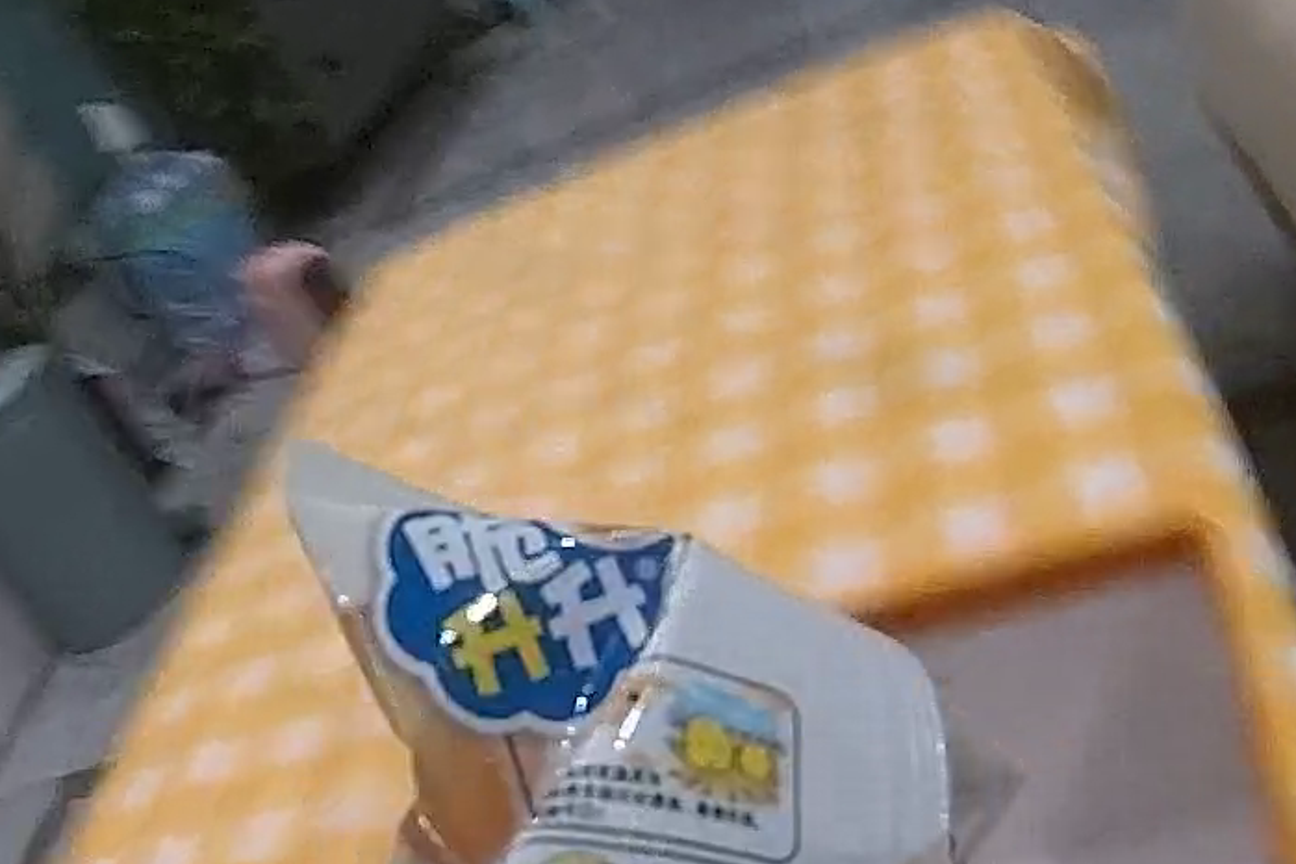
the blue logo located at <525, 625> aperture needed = 26 millimeters.
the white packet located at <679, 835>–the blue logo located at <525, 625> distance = 28 millimeters.
